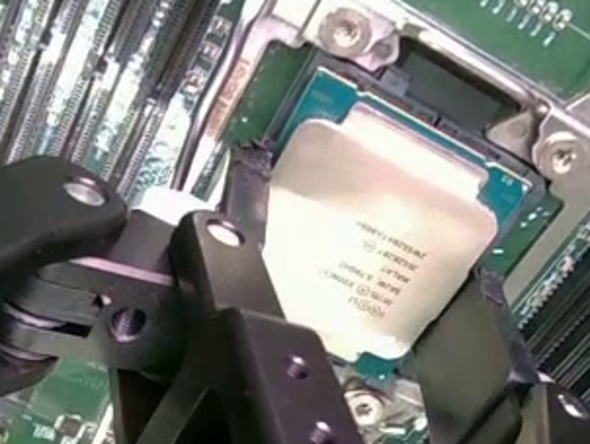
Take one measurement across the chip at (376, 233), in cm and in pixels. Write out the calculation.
Actual size ≈ 4.4 cm
Edge pixels: (270, 177), (464, 281)
Size in the image = √((464 − 270)² + (281 − 177)²) = 220 px
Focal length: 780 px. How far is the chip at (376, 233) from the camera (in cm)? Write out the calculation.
Distance = focal length × actual size ÷ size in the image = 780 × 4.4 ÷ 220 = 15.6 cm
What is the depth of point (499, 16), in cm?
13.4
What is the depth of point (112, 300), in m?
0.108
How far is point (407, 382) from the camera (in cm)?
17.5
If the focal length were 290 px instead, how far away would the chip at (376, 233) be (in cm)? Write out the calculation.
Distance = focal length × actual size ÷ size in the image = 290 × 4.4 ÷ 220 = 5.8 cm
